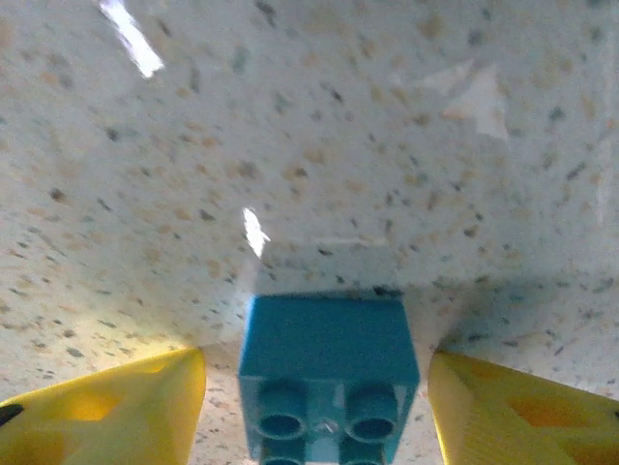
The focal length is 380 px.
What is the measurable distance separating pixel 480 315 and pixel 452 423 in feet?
0.08

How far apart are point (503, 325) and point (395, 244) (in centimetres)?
3.4

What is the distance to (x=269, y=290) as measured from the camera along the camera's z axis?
79 millimetres

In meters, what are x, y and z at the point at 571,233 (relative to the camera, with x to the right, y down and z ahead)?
(0.048, 0.000, 0.069)

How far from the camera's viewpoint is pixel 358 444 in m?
0.07

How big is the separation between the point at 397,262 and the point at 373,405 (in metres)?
0.03

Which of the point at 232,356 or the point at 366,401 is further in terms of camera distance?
the point at 232,356

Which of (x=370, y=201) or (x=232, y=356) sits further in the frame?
(x=232, y=356)

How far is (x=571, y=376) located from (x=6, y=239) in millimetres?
131

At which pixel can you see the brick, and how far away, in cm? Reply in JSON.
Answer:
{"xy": [329, 372], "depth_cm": 6.6}

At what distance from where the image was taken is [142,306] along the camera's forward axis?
8.3cm

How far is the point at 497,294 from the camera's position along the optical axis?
7.8 cm

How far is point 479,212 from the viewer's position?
6.7cm

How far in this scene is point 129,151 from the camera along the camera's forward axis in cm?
6.2

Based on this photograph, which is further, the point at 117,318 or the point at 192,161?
the point at 117,318

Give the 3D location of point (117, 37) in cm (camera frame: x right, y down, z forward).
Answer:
(-2.7, -2.7, 5.2)

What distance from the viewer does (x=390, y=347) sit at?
2.75 inches

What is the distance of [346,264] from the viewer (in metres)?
0.07
